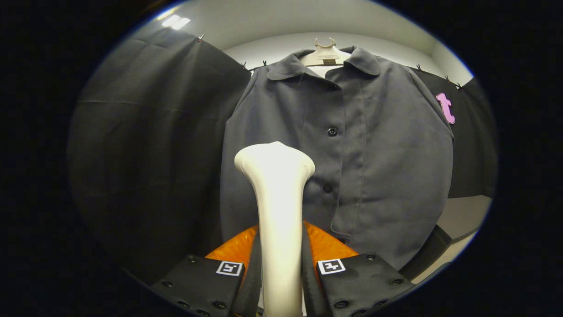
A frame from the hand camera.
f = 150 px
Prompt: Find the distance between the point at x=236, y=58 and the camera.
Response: 86.0 in

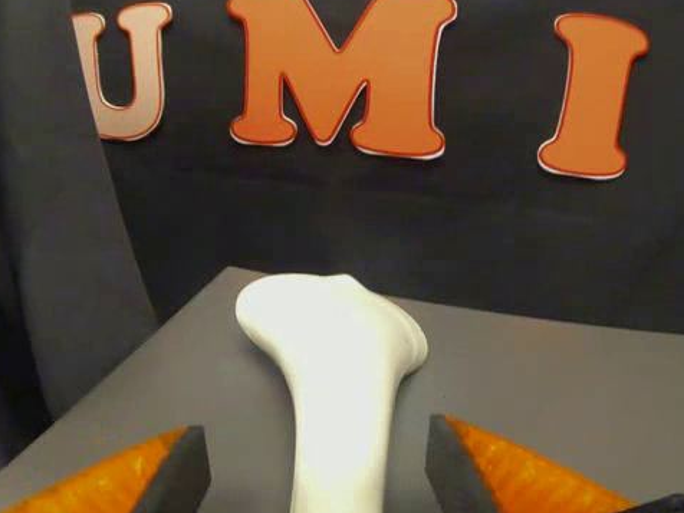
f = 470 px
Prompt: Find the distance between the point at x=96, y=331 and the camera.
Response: 10.4 in

